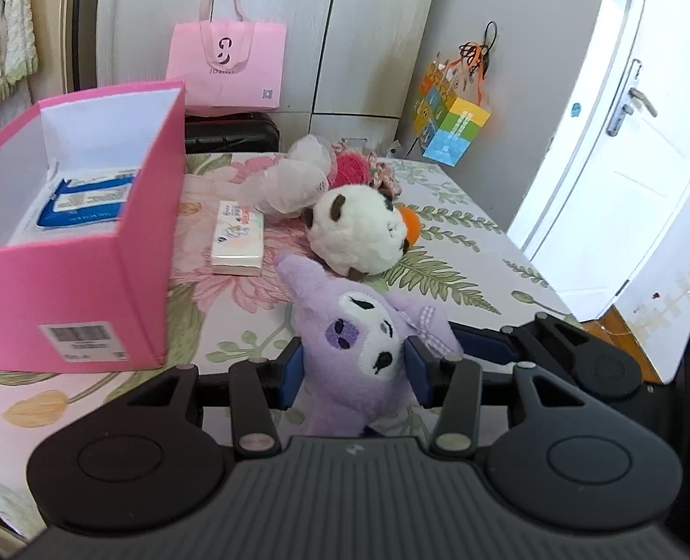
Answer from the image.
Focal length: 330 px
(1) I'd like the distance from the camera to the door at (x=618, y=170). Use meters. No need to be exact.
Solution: 0.66 metres
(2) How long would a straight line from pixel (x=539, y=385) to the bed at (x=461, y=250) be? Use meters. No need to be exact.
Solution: 0.28 metres
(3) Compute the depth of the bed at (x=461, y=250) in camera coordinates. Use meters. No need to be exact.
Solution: 0.35 metres
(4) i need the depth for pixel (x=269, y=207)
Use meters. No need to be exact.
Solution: 0.29 metres
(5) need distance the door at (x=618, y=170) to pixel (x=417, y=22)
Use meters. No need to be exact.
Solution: 0.81 metres
